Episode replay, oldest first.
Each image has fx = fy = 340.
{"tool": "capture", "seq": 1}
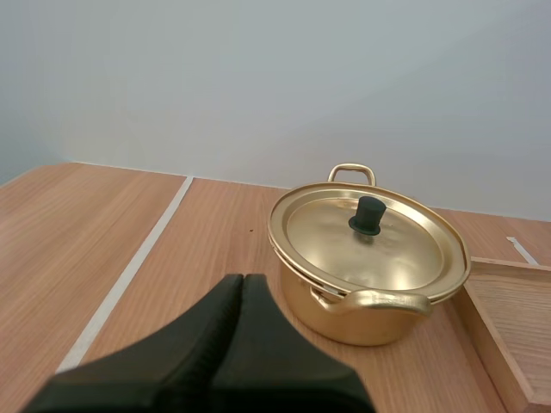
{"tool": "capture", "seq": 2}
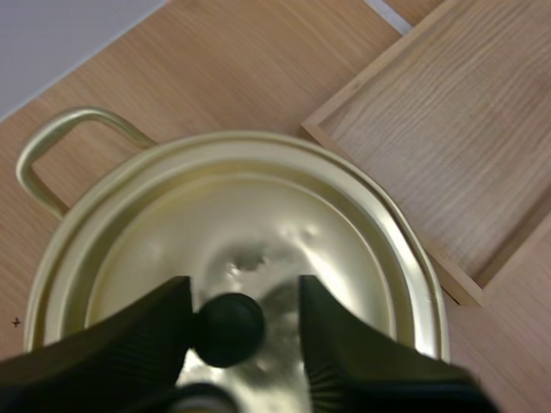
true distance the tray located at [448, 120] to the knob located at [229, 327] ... 0.21 meters
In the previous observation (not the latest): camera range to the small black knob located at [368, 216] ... 0.27 meters
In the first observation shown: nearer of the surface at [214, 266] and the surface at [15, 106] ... the surface at [214, 266]
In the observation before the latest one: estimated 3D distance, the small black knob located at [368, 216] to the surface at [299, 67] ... 0.23 meters
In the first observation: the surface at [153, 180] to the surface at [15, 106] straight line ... 0.21 meters
